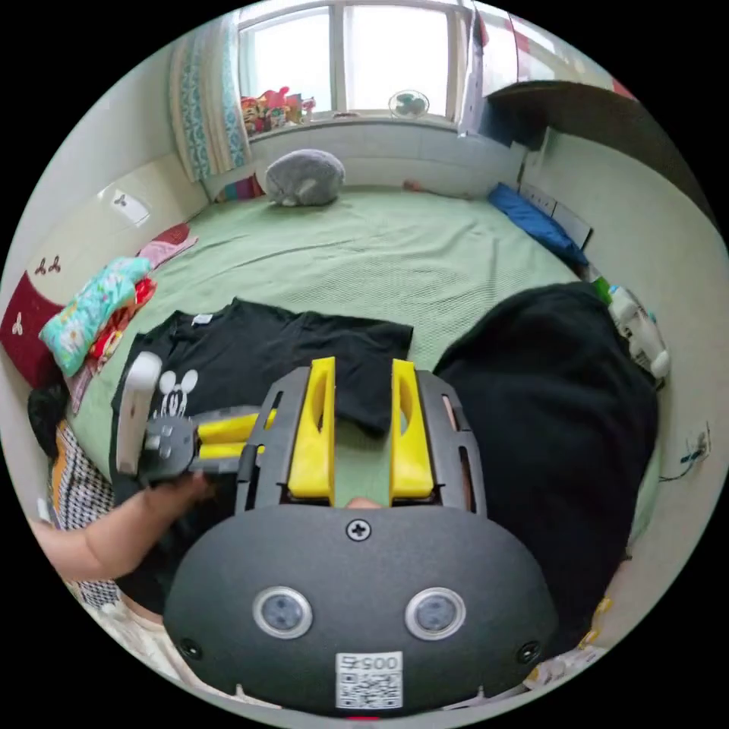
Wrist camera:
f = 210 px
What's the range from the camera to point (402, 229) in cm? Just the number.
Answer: 65.5
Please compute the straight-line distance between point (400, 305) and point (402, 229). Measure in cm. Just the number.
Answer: 44.2
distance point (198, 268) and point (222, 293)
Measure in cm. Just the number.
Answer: 32.0
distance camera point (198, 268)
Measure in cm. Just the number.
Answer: 60.5
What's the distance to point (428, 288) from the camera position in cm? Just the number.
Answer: 45.1
